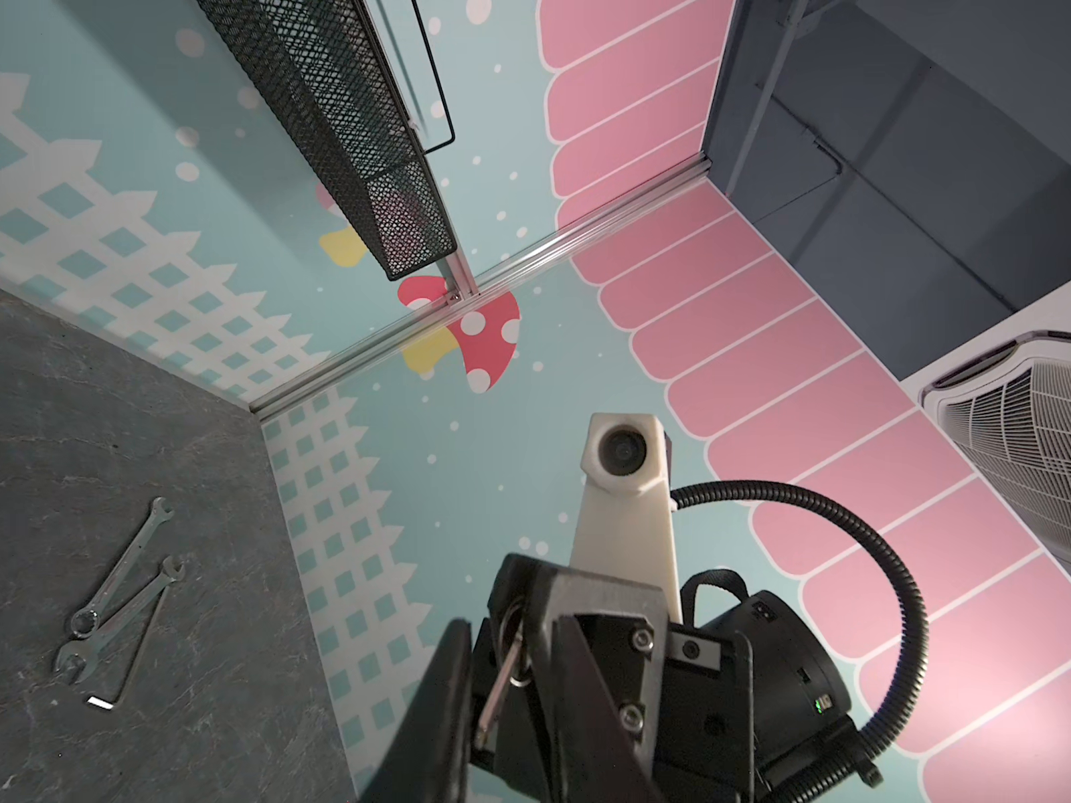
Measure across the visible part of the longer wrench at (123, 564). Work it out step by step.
True size ≈ 14.9 cm
Opposite edges: (74, 636), (167, 503)
Apparent size = √((167 - 74)² + (636 - 503)²) = 162 px
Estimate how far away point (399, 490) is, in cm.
75.1
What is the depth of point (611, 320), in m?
0.800
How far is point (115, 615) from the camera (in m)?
0.387
